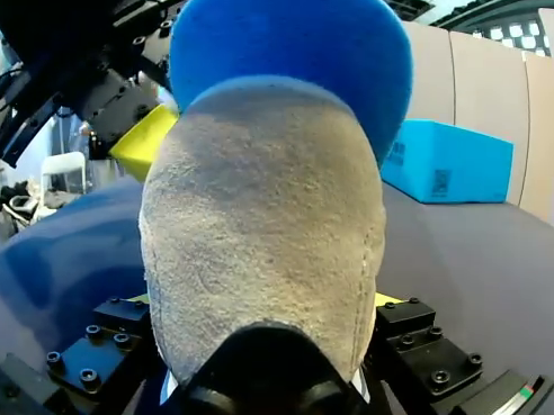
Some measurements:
* **distance camera to the spot at (x=416, y=44):** 52.9 inches
* **the spot at (x=80, y=328) camera depth:** 3.9 inches
* **foreground pick, the spot at (x=78, y=143) vs the spot at (x=405, y=194):** the spot at (x=405, y=194)
* **the spot at (x=117, y=190) depth value:** 15.8 inches
* **more distant: the spot at (x=445, y=102) or the spot at (x=398, y=235):** the spot at (x=445, y=102)
